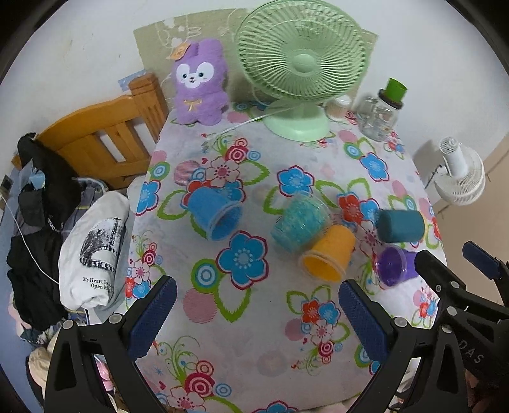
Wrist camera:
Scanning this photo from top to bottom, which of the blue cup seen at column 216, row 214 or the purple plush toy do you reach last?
The blue cup.
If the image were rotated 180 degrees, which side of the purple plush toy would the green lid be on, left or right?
Left.
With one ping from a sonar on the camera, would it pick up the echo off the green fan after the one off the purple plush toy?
No.
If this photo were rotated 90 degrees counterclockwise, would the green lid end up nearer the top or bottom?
Top.
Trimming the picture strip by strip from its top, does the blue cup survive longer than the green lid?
Yes.
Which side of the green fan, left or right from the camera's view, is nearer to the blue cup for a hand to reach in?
Left.
